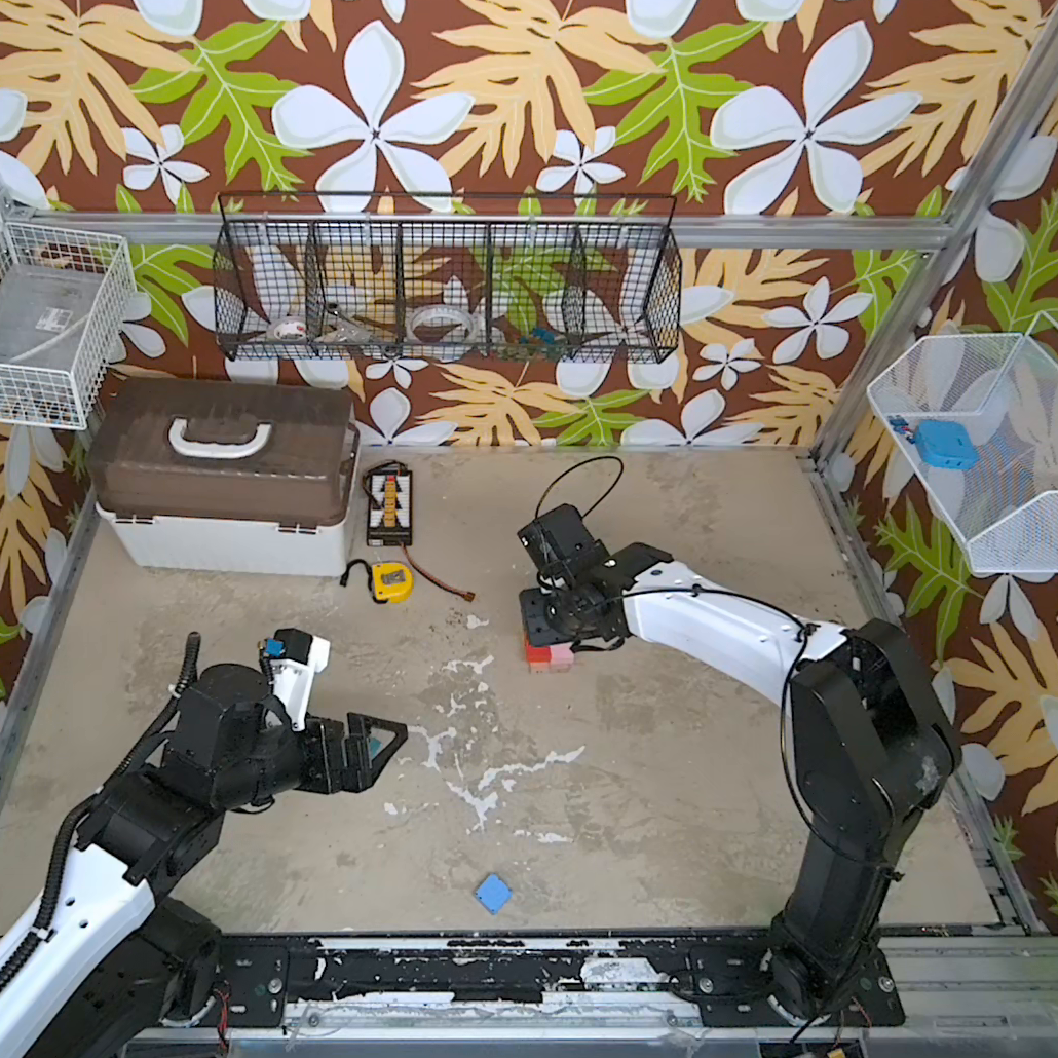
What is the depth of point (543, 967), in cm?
77.1
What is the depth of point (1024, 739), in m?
0.846
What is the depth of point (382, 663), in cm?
99.2
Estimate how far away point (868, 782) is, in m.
0.487
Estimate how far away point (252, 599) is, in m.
1.053
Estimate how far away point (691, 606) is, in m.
0.611
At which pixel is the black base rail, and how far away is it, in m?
(725, 976), 0.756 m
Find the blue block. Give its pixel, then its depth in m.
(494, 894), 0.808 m
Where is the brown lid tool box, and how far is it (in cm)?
(231, 502), 97.2 cm
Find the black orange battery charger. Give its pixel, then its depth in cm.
(388, 503), 114.0 cm
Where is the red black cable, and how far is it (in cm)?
(469, 596), 105.3 cm
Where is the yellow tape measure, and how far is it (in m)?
(391, 582), 1.039 m
